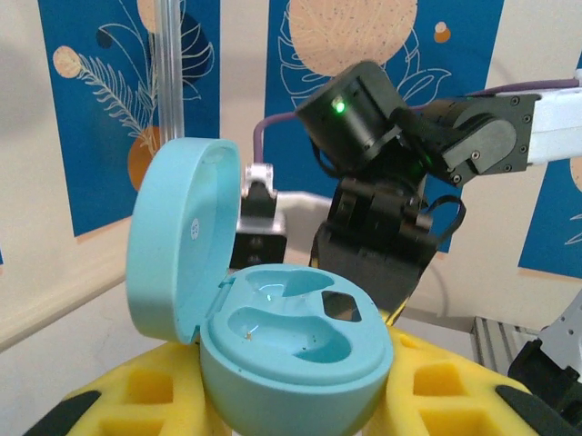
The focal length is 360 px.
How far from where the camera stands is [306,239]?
24.9cm

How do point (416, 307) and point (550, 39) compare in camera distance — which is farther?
point (416, 307)

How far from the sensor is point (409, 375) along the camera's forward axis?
2.61 inches

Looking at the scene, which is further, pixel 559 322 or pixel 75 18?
pixel 75 18

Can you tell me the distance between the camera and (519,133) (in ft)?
0.857

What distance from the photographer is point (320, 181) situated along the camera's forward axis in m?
0.771

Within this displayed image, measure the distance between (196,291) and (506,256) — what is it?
0.735m

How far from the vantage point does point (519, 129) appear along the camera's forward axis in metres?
0.260

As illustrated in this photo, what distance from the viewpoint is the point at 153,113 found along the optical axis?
81.3 centimetres

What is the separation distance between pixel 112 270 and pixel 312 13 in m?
0.673

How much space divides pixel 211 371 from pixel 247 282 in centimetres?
3.2

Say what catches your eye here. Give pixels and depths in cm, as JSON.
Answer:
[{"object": "lid", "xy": [177, 236], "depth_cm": 5.6}]

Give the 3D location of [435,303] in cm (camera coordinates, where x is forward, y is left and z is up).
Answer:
(75.2, -30.3, -18.6)

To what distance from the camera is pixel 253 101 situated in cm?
77.7

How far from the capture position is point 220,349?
64 millimetres

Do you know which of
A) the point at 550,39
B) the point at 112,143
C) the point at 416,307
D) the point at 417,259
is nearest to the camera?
the point at 417,259

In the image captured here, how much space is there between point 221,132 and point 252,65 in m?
0.164

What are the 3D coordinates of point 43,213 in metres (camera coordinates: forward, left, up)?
(0.608, 0.427, 0.005)
